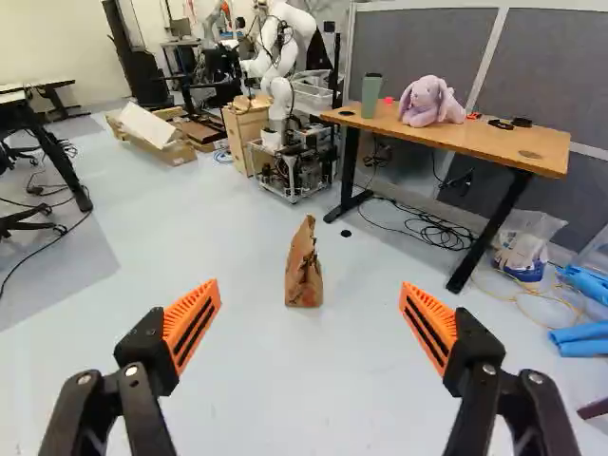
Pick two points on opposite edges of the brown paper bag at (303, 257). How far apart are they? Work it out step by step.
True size ≈ 43.8 cm
Edge pixels: (303, 218), (303, 307)
Size in pixels = 307 - 218 = 89 px
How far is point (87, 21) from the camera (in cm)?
407.6
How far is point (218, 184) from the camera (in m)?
2.05
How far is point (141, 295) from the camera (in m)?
1.16
